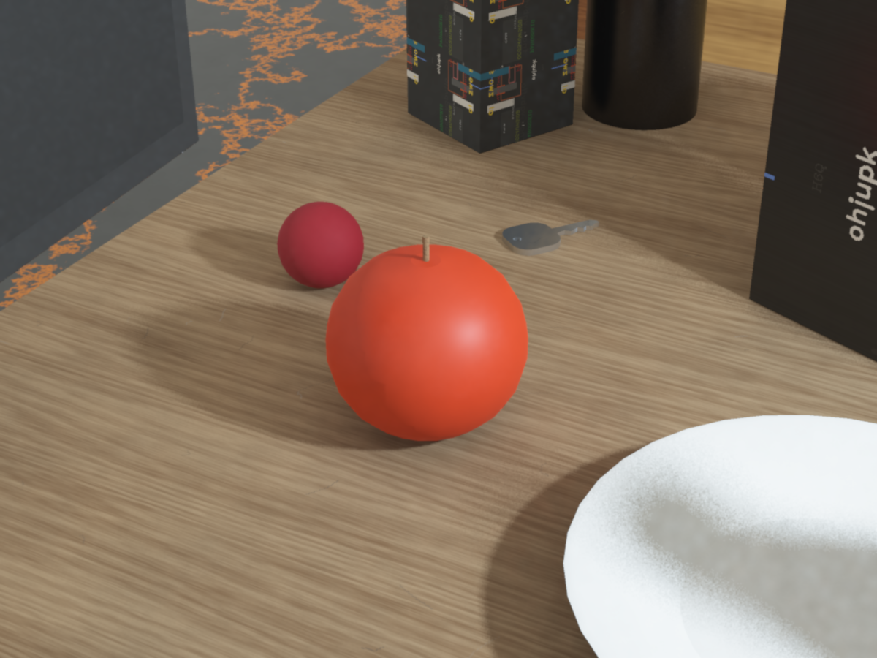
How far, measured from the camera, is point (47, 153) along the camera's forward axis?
0.452 m

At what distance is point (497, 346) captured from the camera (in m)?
0.539

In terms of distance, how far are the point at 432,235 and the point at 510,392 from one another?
0.590ft

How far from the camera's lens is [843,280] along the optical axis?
0.619 metres

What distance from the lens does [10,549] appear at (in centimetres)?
51.9

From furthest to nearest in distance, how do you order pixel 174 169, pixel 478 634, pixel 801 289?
pixel 174 169, pixel 801 289, pixel 478 634

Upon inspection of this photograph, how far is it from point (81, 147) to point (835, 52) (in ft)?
0.985

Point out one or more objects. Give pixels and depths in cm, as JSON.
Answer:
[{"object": "key", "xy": [541, 236], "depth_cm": 71.2}]

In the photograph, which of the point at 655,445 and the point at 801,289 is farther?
the point at 801,289

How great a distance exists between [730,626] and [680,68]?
415 millimetres

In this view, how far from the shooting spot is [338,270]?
0.658 metres

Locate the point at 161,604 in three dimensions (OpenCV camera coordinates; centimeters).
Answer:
(-9.4, 9.3, 49.5)

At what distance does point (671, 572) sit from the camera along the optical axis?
498 mm

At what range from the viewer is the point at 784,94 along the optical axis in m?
0.609

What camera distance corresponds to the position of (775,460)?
1.767 feet

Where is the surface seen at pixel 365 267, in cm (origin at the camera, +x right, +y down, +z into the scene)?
(-2.8, -2.4, 55.8)

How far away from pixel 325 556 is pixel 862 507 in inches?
7.64

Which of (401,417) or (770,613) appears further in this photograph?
(401,417)
